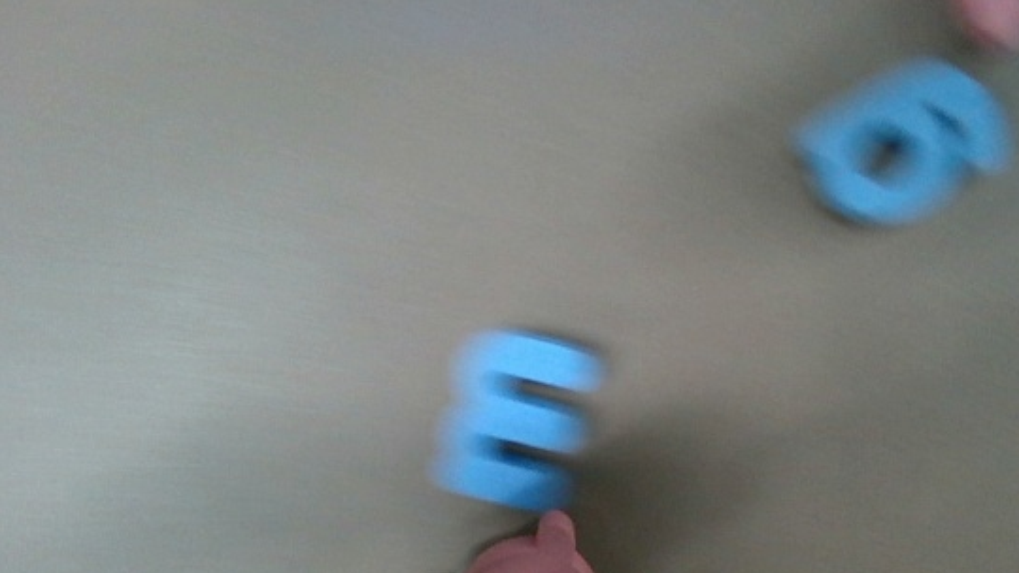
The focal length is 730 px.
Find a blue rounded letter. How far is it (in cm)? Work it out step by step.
Position in the image: (895, 142)
Edges: (819, 197), (987, 92)
Size in pixels = sqrt((987 - 819)^2 + (197 - 92)^2) = 198 px
Actual size ≈ 3.5 cm
Depth = focal length * actual size / size in pixels = 730 * 3.5 / 198 = 12.9 cm
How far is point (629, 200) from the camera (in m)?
0.150
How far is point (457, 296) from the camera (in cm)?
15.5
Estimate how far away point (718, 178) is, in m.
0.148
